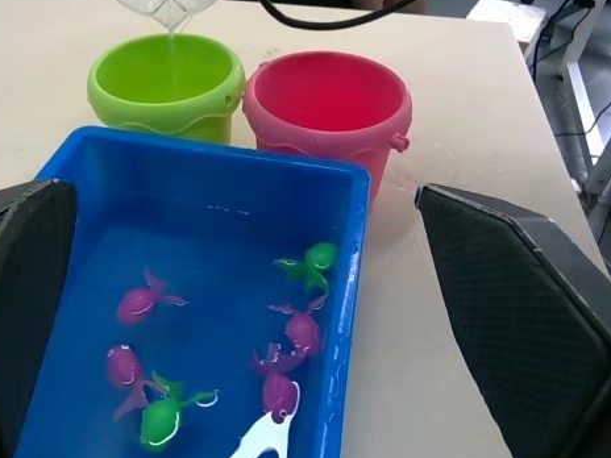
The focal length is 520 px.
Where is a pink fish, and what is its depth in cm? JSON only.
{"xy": [138, 302], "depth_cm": 31.6}
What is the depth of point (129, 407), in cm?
26.7
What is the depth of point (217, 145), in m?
0.342
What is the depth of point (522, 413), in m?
0.067
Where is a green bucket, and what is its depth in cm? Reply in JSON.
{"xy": [162, 84], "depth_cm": 44.8}
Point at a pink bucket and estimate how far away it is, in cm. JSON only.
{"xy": [329, 104], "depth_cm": 42.4}
